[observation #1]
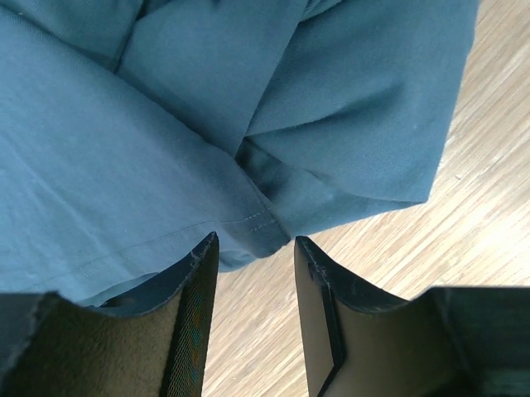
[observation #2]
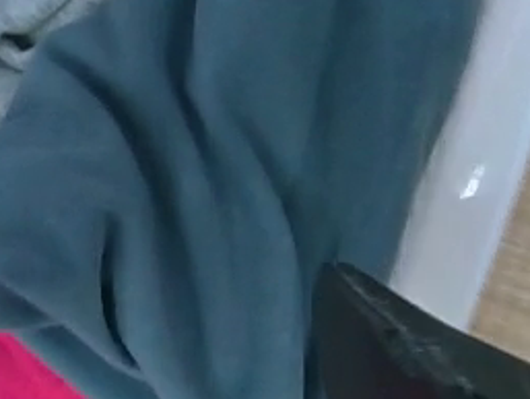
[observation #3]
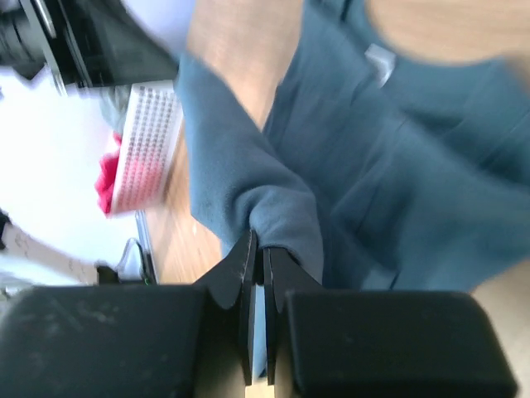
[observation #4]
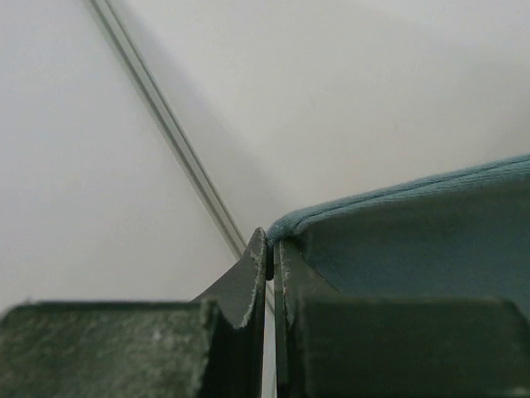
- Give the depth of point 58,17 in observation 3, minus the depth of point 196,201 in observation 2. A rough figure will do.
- 57 mm
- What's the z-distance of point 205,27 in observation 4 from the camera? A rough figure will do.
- 608 mm
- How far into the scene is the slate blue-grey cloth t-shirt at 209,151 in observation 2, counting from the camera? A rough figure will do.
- 191 mm
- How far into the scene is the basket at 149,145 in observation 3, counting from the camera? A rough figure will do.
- 616 mm
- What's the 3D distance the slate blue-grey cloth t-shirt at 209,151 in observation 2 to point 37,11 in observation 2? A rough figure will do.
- 73 mm
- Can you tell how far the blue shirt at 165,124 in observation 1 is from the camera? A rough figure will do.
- 146 mm
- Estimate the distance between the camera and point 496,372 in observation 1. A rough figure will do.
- 30 mm
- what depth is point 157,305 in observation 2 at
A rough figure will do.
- 182 mm
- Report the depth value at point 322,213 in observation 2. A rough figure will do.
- 195 mm
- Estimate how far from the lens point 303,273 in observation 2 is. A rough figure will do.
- 198 mm
